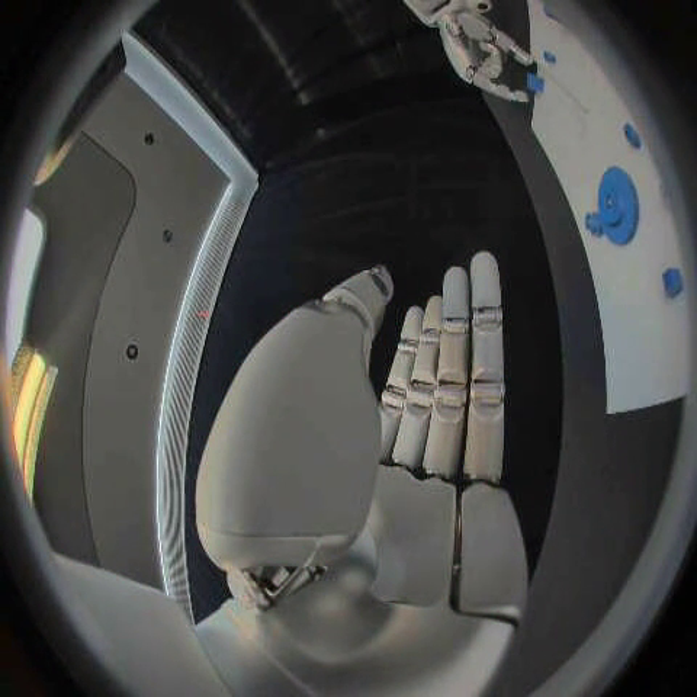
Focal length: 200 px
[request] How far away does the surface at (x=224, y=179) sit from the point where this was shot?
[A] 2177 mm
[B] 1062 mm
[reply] B
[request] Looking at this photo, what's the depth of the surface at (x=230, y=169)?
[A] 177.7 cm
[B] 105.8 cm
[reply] B
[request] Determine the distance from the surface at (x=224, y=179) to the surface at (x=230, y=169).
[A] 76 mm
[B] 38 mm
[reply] A
